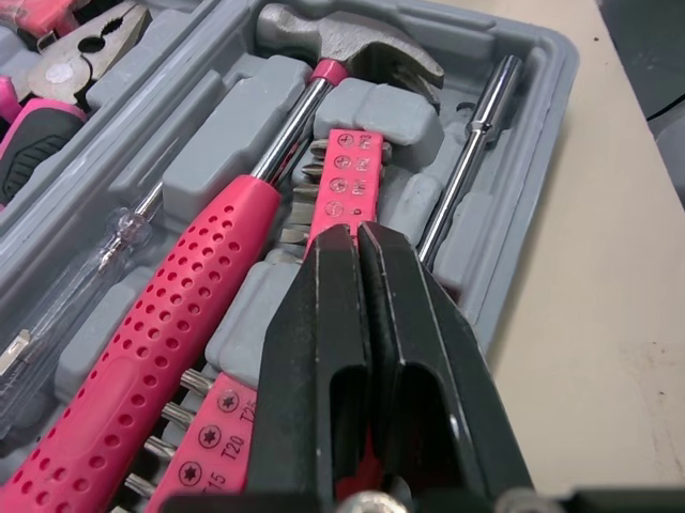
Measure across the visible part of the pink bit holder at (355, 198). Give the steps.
Physical span ≈ 1.7 cm
Opposite edges: (318, 191), (377, 202)
Span in pixels = √((377 - 318)² + (202 - 191)²) = 60 px
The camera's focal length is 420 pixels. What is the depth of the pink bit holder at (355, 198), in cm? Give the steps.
Depth = focal length · physical span / span in pixels = 420 · 1.7 / 60 = 11.9 cm
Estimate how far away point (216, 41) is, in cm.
15.2
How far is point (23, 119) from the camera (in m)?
0.14
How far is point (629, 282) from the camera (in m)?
0.12
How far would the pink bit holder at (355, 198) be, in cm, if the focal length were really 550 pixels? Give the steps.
Depth = focal length · physical span / span in pixels = 550 · 1.7 / 60 = 15.6 cm
